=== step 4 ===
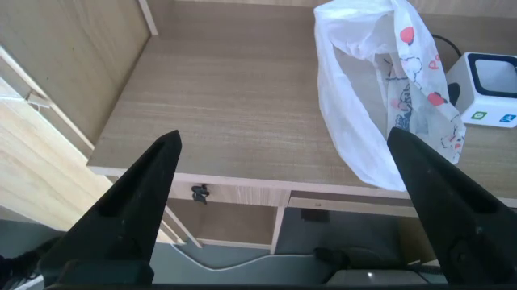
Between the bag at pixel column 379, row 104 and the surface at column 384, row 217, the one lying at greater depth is the surface at column 384, row 217.
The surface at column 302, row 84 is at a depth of 0.514 meters.
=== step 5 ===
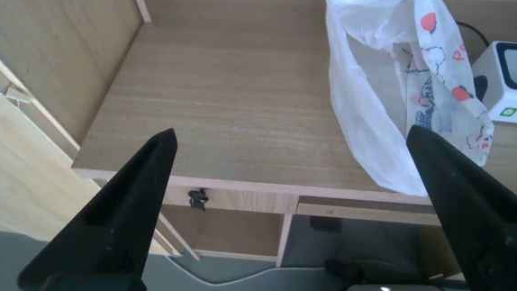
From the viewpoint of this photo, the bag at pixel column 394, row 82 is 0.504 meters away.
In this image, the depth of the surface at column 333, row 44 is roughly 0.413 meters.
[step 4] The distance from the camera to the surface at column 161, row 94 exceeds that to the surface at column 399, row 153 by 0.373 meters.
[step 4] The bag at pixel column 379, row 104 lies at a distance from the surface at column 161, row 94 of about 0.400 meters.
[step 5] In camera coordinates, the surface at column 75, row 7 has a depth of 0.425 meters.
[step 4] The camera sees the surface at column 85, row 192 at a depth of 0.603 meters.
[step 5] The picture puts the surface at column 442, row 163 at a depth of 0.100 meters.
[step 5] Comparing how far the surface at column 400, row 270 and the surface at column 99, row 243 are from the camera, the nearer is the surface at column 99, row 243.
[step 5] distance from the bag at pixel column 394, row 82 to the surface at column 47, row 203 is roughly 0.751 meters
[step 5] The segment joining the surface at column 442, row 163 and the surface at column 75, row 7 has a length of 0.497 meters.
